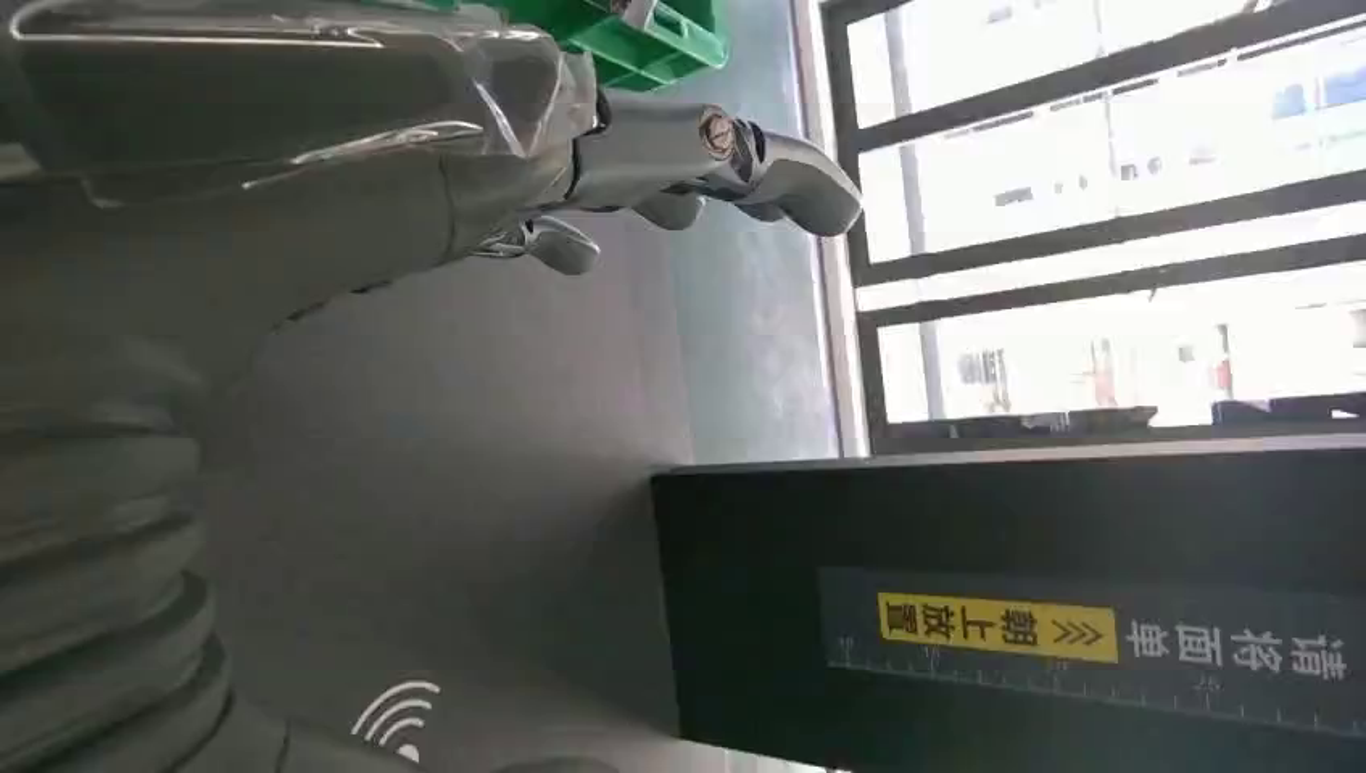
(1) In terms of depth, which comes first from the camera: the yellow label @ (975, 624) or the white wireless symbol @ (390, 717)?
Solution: The closer one is the white wireless symbol.
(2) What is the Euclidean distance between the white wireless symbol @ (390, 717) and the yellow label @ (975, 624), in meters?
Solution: Looks like 0.182 meters.
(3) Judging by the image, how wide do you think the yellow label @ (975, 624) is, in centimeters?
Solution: Around 1.7 centimeters across.
